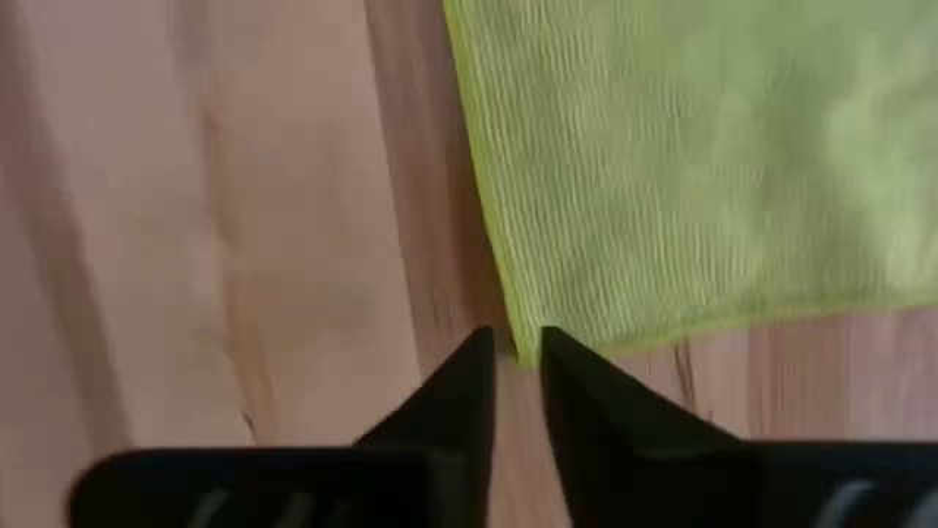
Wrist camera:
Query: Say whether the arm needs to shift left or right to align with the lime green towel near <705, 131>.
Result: right
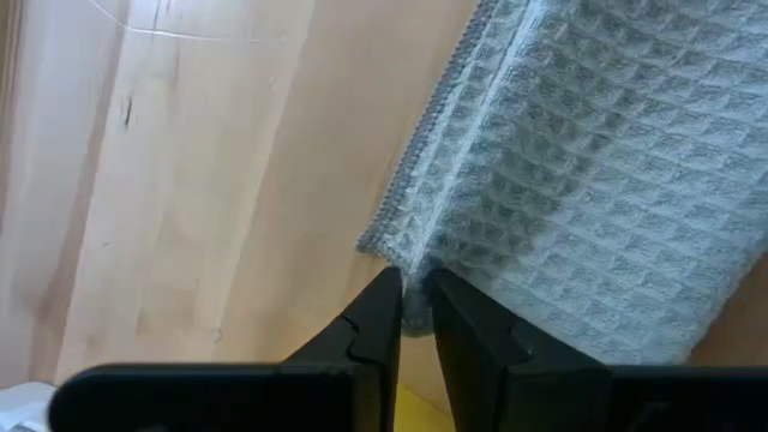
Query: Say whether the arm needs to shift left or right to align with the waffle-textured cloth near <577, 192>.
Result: right
